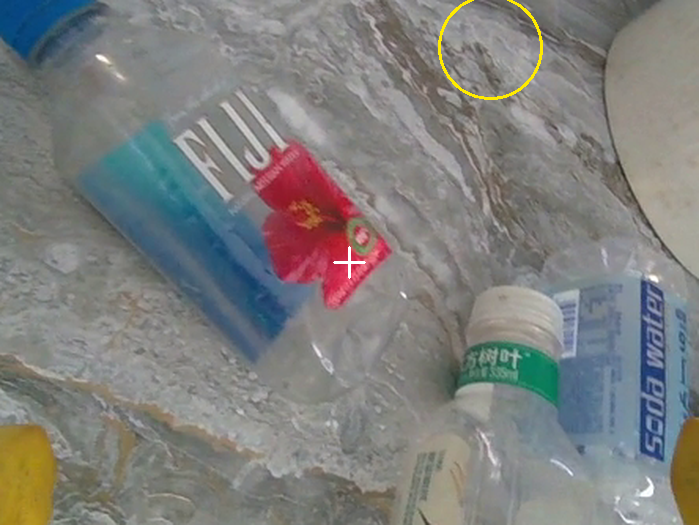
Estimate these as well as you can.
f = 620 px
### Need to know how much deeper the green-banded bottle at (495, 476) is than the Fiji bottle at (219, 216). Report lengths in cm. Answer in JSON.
{"answer_cm": 3.4}

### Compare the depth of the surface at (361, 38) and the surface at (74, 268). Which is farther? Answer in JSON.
{"answer": "surface at (361, 38)"}

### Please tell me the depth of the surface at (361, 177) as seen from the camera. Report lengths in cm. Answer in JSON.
{"answer_cm": 27.7}

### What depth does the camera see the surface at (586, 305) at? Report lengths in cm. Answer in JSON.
{"answer_cm": 28.0}

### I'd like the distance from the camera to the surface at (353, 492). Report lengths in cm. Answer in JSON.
{"answer_cm": 23.7}

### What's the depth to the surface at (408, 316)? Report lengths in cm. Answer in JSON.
{"answer_cm": 27.2}

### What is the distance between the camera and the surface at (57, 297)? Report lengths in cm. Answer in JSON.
{"answer_cm": 19.8}

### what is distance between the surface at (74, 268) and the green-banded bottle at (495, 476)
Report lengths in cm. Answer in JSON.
{"answer_cm": 15.7}

